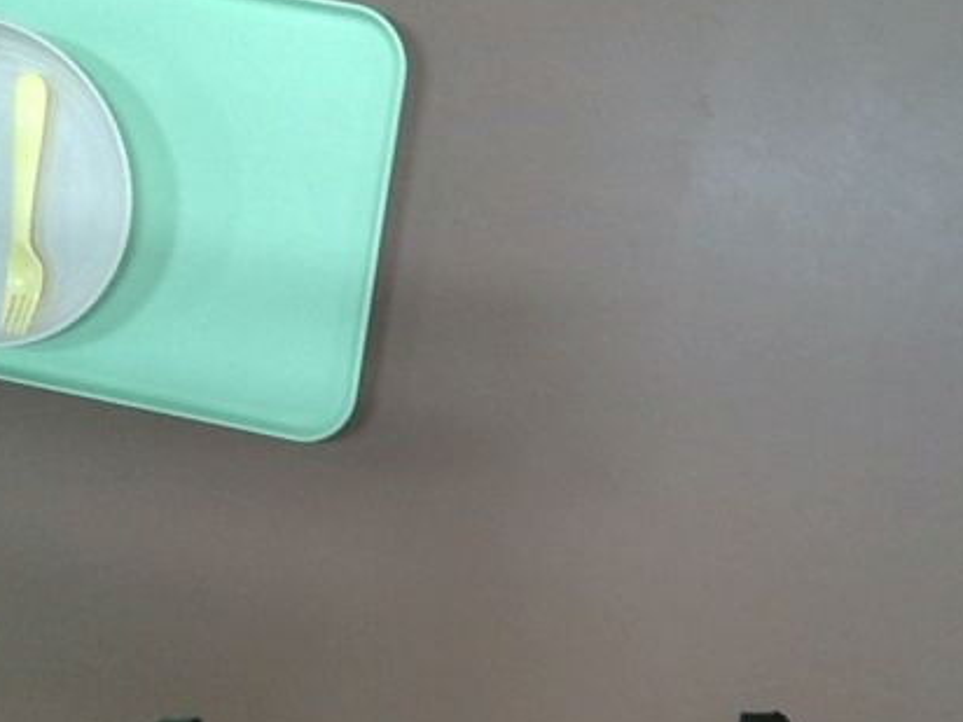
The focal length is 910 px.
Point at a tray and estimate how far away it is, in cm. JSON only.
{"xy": [255, 99], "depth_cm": 54.5}
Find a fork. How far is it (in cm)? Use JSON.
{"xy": [31, 94], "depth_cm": 55.0}
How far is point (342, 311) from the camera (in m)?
0.56
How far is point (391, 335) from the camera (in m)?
0.57
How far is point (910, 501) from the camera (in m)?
0.56
